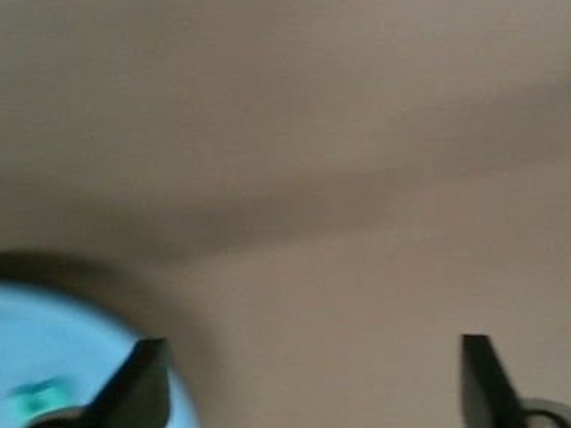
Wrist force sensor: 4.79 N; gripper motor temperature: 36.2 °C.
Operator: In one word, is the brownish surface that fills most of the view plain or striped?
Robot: Plain
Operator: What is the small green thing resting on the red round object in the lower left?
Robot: The round object is blue, not red; the green thing on it is too blurry to identify.
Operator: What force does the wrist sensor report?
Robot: 4.79 N
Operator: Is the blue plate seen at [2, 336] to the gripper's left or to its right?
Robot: I'd say left.
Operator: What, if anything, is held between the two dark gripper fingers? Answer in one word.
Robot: Nothing
